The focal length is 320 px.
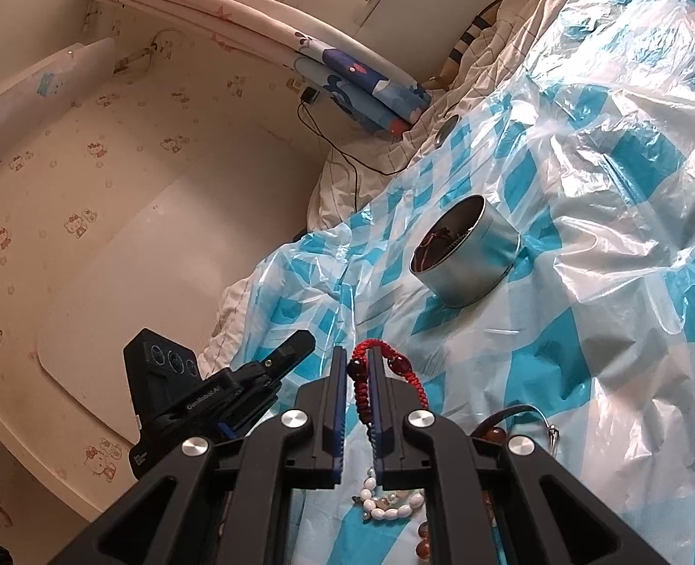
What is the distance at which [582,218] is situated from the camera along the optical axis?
168 mm

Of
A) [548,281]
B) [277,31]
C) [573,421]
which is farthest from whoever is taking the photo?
[277,31]

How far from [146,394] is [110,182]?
3.639 feet

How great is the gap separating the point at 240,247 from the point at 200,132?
0.616 m

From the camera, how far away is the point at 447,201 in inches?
16.76

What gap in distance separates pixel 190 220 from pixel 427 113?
2.780 feet

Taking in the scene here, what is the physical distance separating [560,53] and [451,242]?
351 millimetres

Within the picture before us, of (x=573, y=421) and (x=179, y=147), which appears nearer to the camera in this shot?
(x=573, y=421)

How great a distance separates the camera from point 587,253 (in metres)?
0.151

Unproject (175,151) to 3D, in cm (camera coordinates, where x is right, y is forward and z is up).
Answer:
(-70.7, 109.0, 53.0)

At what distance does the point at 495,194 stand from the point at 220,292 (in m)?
0.865

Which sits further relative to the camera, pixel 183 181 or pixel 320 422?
pixel 183 181

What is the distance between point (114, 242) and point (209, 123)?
72.9cm

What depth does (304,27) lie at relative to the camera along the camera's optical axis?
82.3 cm

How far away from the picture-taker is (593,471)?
74mm

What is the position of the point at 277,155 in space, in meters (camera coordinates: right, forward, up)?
(-0.317, 1.327, 0.567)

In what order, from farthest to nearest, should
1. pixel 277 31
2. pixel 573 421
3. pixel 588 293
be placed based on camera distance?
pixel 277 31
pixel 588 293
pixel 573 421

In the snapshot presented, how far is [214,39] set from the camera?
0.888 meters

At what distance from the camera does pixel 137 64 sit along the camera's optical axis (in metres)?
1.136

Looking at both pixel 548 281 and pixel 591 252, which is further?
pixel 548 281

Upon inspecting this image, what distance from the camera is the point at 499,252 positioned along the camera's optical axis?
0.238 meters

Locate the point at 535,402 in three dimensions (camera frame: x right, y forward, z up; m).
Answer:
(0.096, 0.135, -0.062)

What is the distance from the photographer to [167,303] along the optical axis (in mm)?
853
